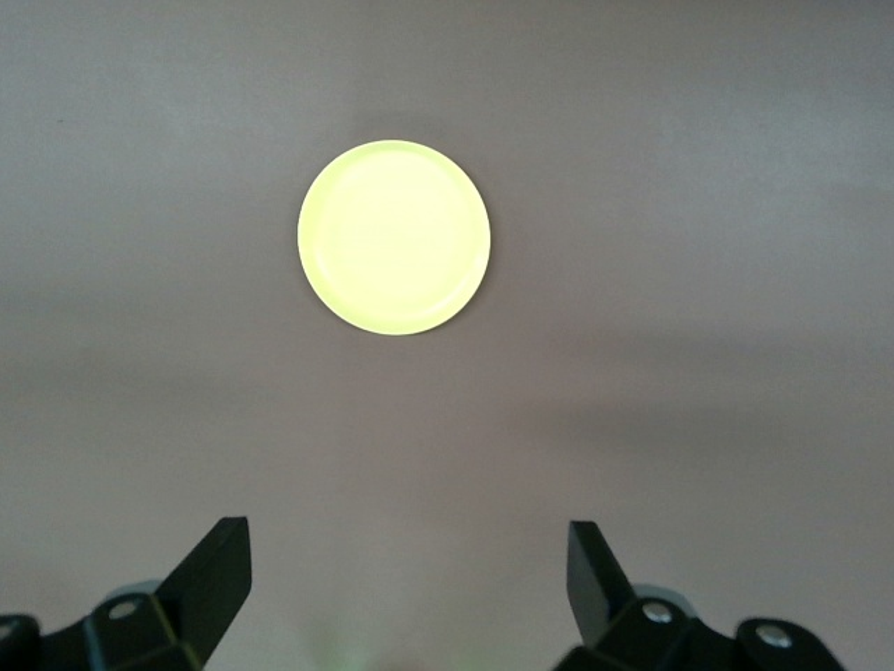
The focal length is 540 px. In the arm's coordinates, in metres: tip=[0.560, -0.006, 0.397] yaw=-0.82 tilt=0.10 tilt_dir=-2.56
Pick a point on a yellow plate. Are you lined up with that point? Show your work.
Yellow plate: pixel (393, 220)
Spot straight below the gripper: (442, 315)
Error right in the picture ≈ -0.046 m
Error up in the picture ≈ 0.094 m
Picture right, in the arm's axes = (cos(yaw), sin(yaw)) = (cos(-0.82), sin(-0.82)) = (0.682, -0.731)
Picture up, in the arm's axes = (-sin(yaw), cos(yaw)) = (0.731, 0.682)
Move = error right × picture right + error up × picture up = -0.046 × (0.682, -0.731) + 0.094 × (0.731, 0.682) = (0.037, 0.098) m
New position = tip + move = (0.560, -0.006) + (0.037, 0.098) = (0.597, 0.092) m
Length of the move = √(0.037² + 0.098²) = 0.105 m
Lined up (within 0.02 m)? 0.105 ≥ 0.02, so no
